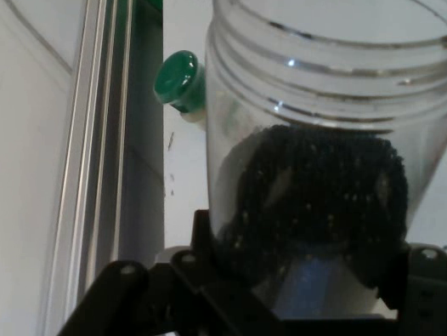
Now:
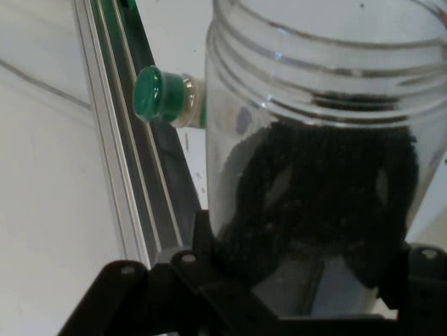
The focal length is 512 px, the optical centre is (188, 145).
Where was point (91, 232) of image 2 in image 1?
[28, 194]
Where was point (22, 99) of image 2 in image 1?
[6, 36]
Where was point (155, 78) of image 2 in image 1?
[191, 65]
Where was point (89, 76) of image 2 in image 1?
[81, 41]
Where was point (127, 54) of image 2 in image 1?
[127, 35]
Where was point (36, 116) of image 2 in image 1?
[15, 57]
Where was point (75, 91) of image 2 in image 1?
[61, 49]
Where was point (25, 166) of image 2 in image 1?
out of view
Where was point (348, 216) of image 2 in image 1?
moved
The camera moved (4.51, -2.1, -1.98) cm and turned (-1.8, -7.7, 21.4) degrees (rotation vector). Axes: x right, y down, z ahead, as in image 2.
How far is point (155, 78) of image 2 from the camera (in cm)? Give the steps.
In image 1: (191, 65)
Lens distortion: small
Without the rotation = (191, 65) rotated by (1.8, 7.7, -21.4) degrees = (226, 40)
Shift in x = 226 − 155 = 71 px
Pixels from centre = 226 − 188 = 38 px
Depth = (focal length × move right − pixels from centre × move ahead) ÷ shift = (512 × 4.51 − 38 × (-1.98)) ÷ 71 = (2309.12 − (-75.24)) ÷ 71 = 2384.36 ÷ 71 = 33.6 cm
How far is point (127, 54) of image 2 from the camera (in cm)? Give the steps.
In image 1: (127, 35)
Lens distortion: small
Without the rotation = (127, 35) rotated by (1.8, 7.7, -21.4) degrees = (156, 37)
Shift in x = 156 − 127 = 29 px
Pixels from centre = 156 − 188 = -32 px
Depth = (focal length × move right − pixels from centre × move ahead) ÷ shift = (512 × 4.51 − (-32) × (-1.98)) ÷ 29 = (2309.12 − 63.36) ÷ 29 = 2245.76 ÷ 29 = 77.4 cm
